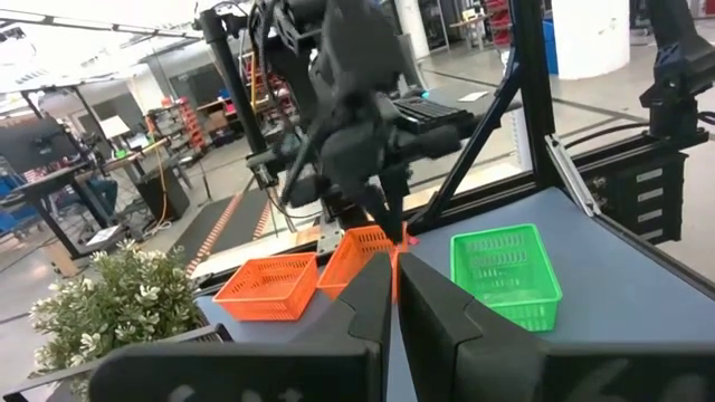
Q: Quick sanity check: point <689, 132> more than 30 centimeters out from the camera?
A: Yes
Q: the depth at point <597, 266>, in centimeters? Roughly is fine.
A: About 46 centimeters
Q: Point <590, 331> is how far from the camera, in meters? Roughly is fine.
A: About 0.39 meters
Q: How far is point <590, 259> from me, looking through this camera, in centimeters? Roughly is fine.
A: About 48 centimeters
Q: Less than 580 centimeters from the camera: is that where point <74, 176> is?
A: Yes
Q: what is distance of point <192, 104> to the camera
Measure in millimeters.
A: About 4498 millimeters
